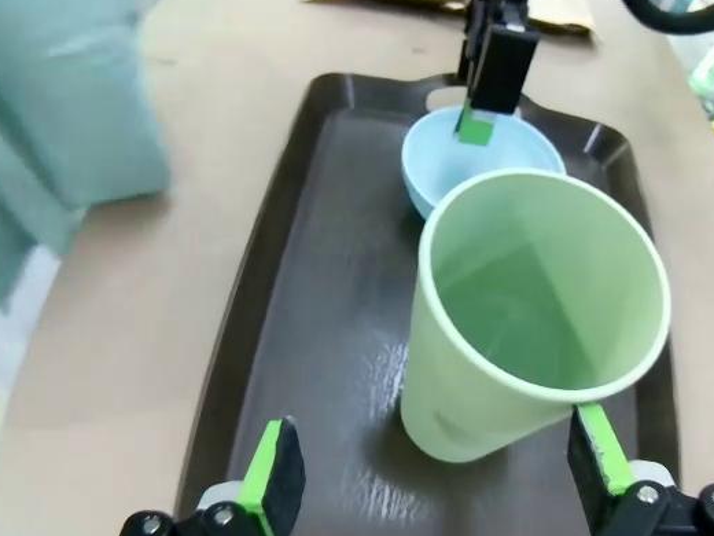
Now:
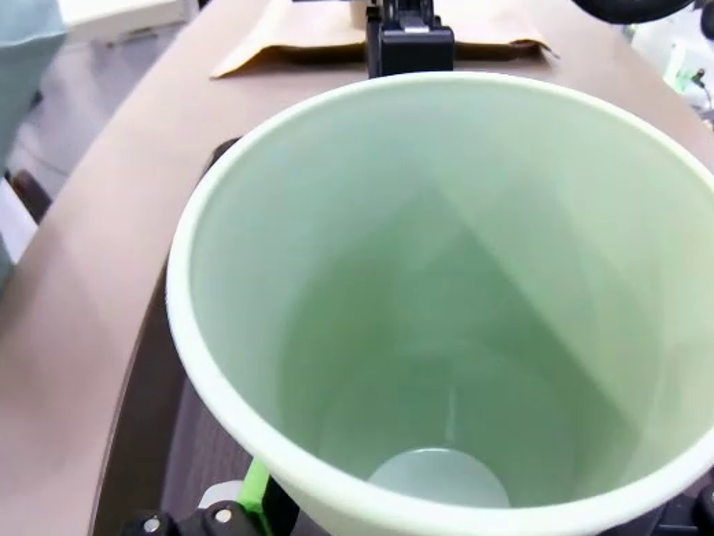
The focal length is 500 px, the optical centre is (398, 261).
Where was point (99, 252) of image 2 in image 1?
[206, 148]
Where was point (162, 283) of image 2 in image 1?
[275, 190]
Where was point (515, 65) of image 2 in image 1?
[565, 41]
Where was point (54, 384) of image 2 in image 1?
[169, 252]
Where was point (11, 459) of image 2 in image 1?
[129, 310]
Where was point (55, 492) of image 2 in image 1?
[170, 336]
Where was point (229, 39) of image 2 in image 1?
out of view
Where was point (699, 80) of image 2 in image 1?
out of view
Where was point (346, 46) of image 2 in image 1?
out of view
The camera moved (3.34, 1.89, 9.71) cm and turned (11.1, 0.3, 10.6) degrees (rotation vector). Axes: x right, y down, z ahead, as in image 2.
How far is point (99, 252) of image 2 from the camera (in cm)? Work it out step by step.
Same point in image 1: (206, 148)
Lens distortion: too large to triangulate
Depth ≈ 29.7 cm
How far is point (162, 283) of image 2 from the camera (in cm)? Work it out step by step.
Same point in image 1: (275, 190)
Lens distortion: too large to triangulate
Depth ≈ 23.7 cm
